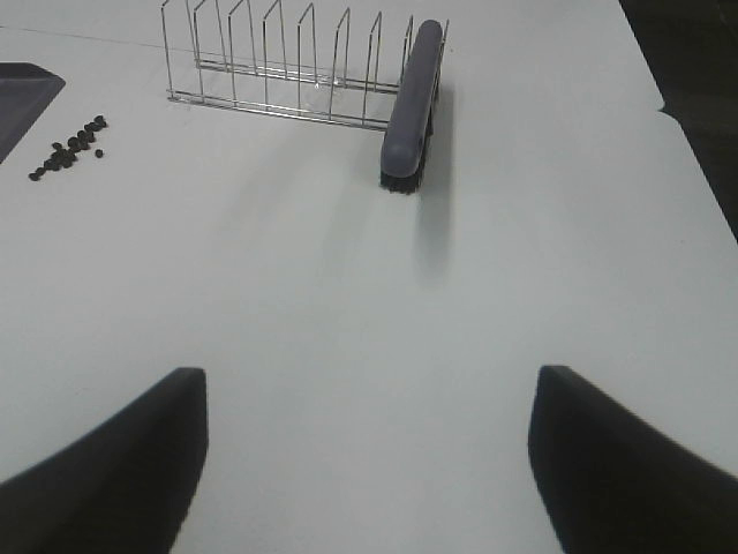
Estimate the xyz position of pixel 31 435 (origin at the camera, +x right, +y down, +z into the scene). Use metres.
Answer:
(-0.211, 0.111, 0.364)

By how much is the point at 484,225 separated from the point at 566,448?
0.452 m

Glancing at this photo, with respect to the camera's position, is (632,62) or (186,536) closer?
(186,536)

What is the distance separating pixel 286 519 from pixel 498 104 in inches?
21.39

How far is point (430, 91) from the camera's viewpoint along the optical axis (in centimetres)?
57.0

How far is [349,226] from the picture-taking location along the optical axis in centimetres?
53.0

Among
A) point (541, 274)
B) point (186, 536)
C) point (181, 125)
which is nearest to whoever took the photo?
point (186, 536)

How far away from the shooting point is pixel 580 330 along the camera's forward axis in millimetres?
460

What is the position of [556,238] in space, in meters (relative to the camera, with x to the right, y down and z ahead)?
(0.174, -0.018, 0.539)

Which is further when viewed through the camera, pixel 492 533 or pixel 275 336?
pixel 275 336

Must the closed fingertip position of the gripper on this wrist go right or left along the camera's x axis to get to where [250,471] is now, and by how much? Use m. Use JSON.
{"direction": "left", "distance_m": 0.073}

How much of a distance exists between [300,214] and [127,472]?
46.2 cm

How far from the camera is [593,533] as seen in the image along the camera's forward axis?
9.5cm

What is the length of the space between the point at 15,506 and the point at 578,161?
0.641 meters

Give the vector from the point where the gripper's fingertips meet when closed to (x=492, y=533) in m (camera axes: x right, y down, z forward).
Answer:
(0.073, 0.132, 0.223)

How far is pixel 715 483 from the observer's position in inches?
3.06

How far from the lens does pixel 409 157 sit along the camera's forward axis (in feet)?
1.647

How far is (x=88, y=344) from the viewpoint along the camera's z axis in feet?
1.365

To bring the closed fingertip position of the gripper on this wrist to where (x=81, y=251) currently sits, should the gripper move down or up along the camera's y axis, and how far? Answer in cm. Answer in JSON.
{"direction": "up", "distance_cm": 3.6}

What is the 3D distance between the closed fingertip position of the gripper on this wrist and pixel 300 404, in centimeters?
28.7

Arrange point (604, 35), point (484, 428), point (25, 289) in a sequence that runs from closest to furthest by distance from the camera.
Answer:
point (484, 428) → point (25, 289) → point (604, 35)

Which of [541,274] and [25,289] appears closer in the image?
[25,289]

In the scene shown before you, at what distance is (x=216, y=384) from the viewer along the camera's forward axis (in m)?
0.401

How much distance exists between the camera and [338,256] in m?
0.500

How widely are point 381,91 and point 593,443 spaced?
0.662 m

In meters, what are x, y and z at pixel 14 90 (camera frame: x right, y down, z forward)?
(-0.393, -0.184, 0.645)

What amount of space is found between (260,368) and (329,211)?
0.183 metres
